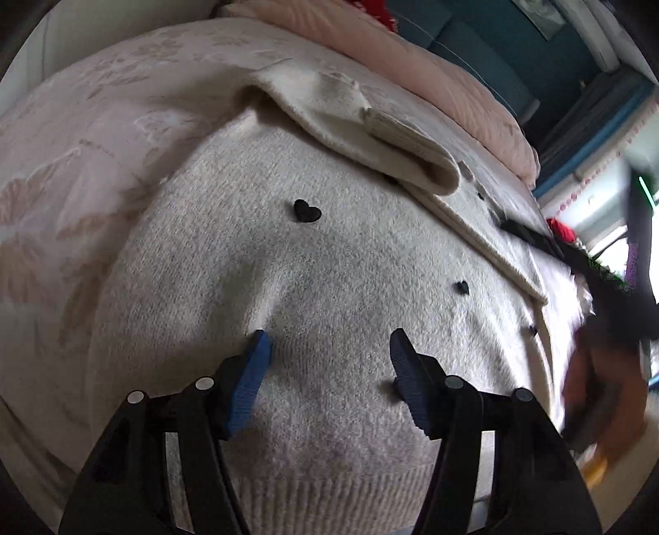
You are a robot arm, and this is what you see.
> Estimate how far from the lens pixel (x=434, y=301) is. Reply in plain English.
189 mm from the camera.
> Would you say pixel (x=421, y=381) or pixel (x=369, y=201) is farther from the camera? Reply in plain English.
Pixel (x=369, y=201) is the more distant one.
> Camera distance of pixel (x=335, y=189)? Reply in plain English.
I'd say 203 mm.
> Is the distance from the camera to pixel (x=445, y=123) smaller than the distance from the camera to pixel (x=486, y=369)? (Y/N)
N
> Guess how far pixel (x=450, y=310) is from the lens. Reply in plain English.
Maybe 191 mm.
